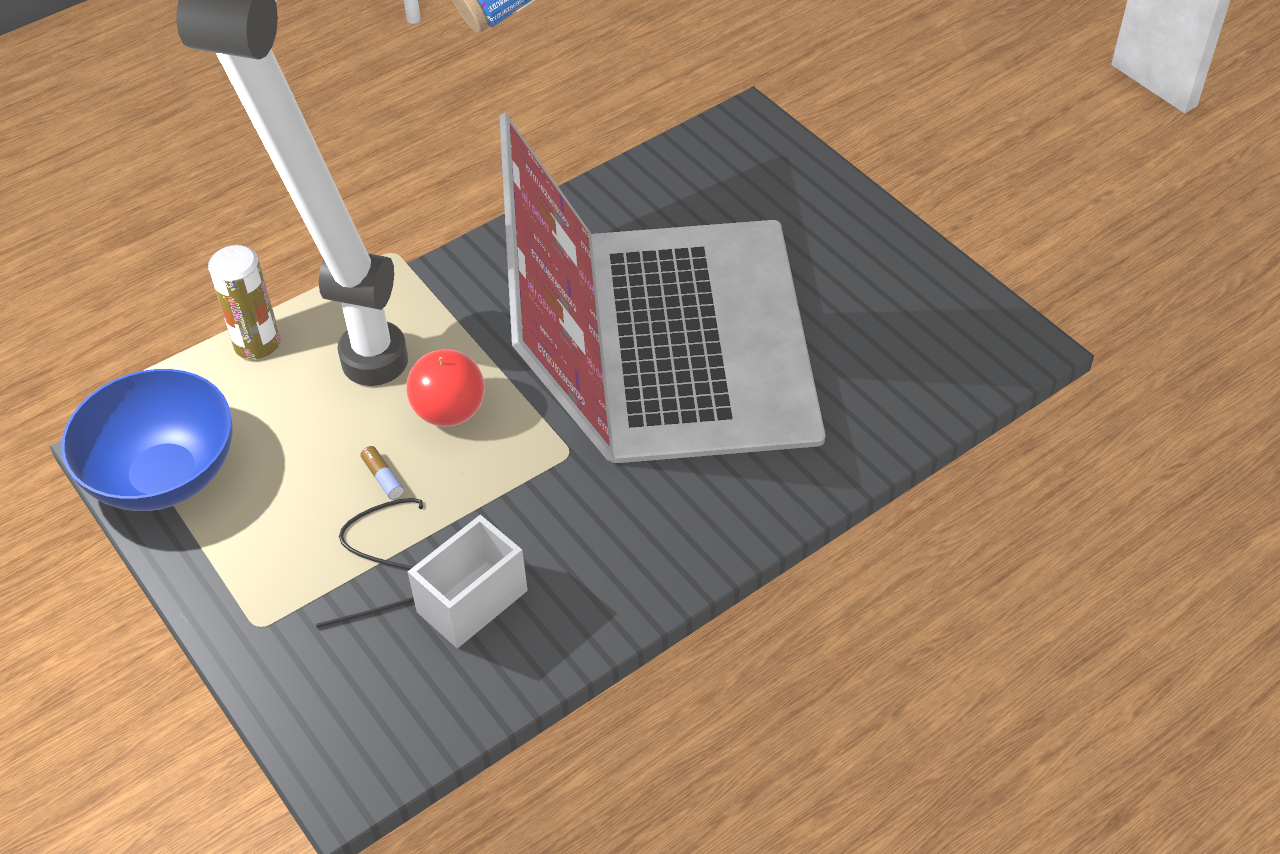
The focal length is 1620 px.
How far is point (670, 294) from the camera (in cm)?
185.2
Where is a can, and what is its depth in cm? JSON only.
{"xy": [244, 302], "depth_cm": 174.1}
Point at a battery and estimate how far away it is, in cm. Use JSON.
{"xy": [382, 472], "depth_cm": 168.9}
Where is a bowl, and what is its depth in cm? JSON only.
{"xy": [148, 439], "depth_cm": 173.8}
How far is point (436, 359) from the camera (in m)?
1.710
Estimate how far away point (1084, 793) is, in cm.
217.2
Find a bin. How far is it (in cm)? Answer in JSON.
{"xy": [460, 572], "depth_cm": 160.9}
